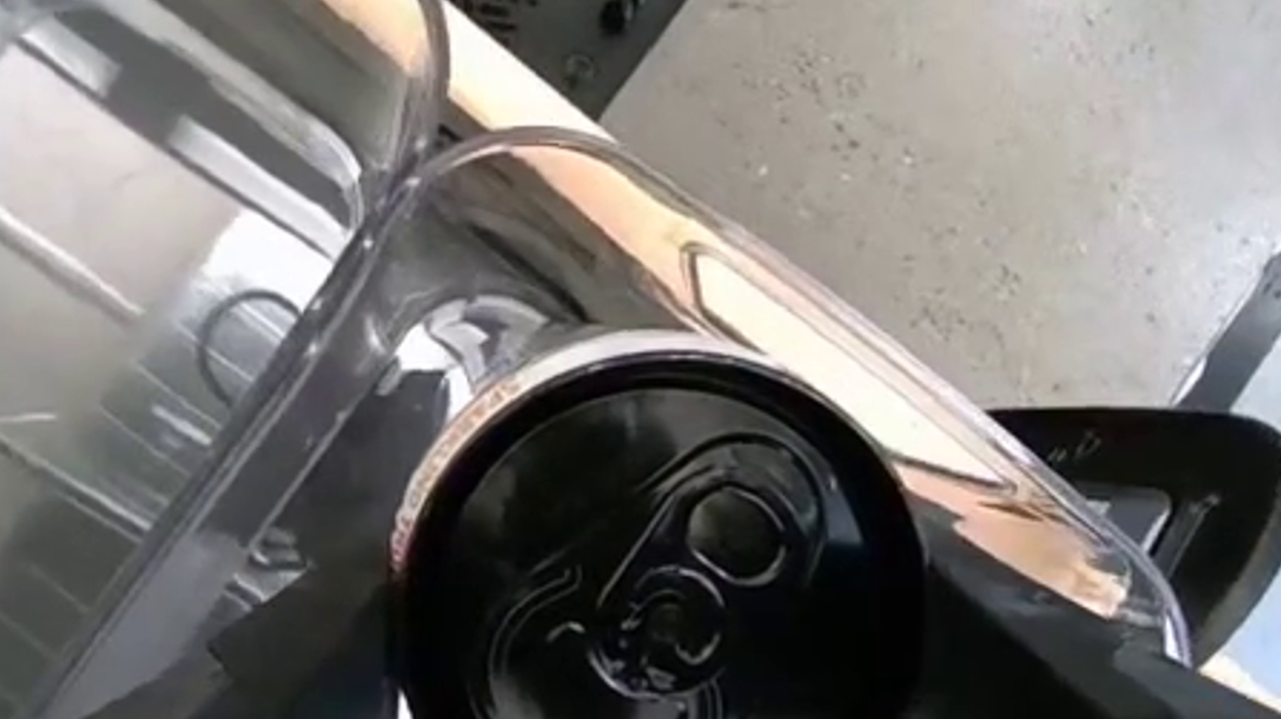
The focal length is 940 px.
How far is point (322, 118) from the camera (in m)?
0.25
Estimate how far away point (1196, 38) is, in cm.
123.5
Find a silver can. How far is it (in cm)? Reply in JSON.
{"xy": [654, 600], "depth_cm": 9.3}
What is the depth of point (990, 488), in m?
0.17
